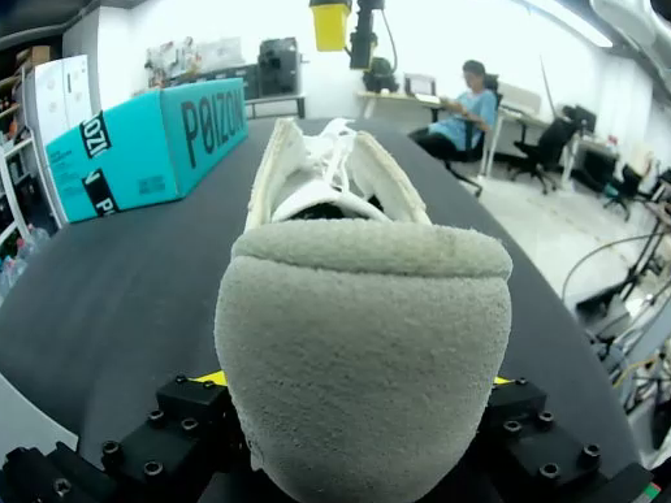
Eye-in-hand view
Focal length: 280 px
[request] Between the surface at (x=428, y=43) and the teal shoebox at (x=151, y=143), what's the distance?
[reply] Around 330.1 cm.
[request] How far is the teal shoebox at (x=151, y=143) from where the picture was taken?
[reply] Around 27.7 cm.
[request] Of the surface at (x=207, y=112) and the surface at (x=557, y=280), which is a longer way from the camera?
[reply] The surface at (x=557, y=280).
[request] Find the depth of the surface at (x=380, y=472).
[reply] Around 5.1 cm.
[request] Could you estimate how far the surface at (x=286, y=35) is from the camera?
[reply] Around 224.5 cm.
[request] i need the depth for the surface at (x=178, y=204)
[reply] Around 32.5 cm.
[request] I'd like to know which is nearer the camera: the surface at (x=428, y=43) or the surface at (x=185, y=424).
[reply] The surface at (x=185, y=424).
[request] What distance is there between the surface at (x=380, y=472) and the surface at (x=286, y=35)?
[reply] Around 328.3 cm.
